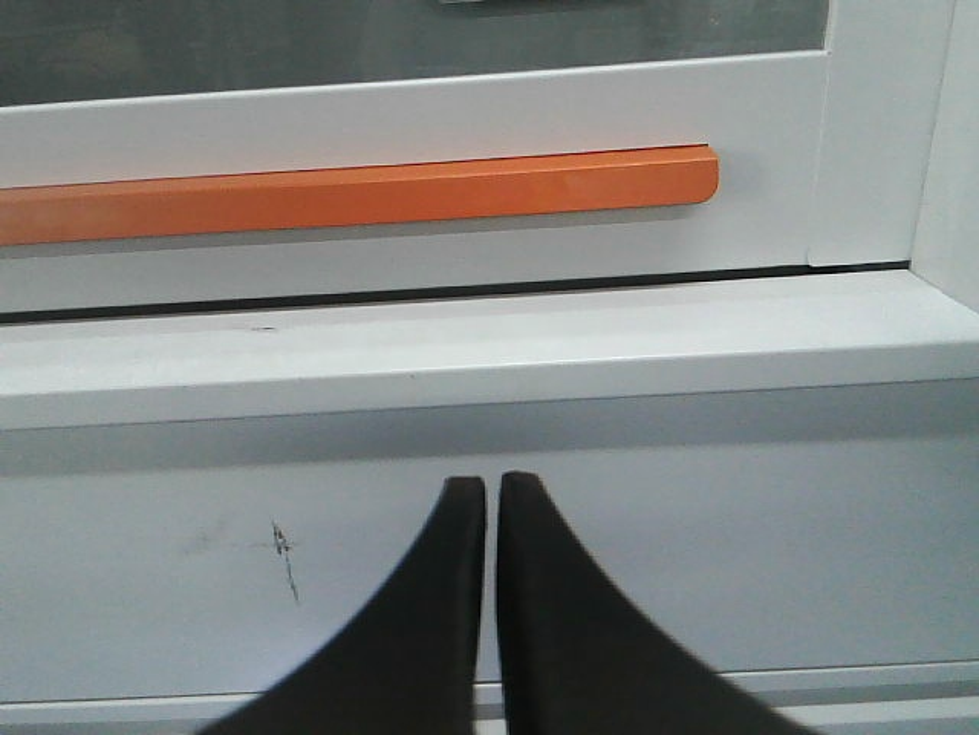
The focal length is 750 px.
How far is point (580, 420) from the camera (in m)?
0.36
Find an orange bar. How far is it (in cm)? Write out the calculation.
Position in the image: (650, 176)
Edges: (357, 168), (360, 223)
Size in the image = √((360 - 357)² + (223 - 168)²) = 55 px
Physical size ≈ 2.7 cm
Depth = focal length · physical size / size in the image = 750 · 2.7 / 55 = 36.8 cm
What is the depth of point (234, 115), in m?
0.35
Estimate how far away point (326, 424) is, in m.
0.36
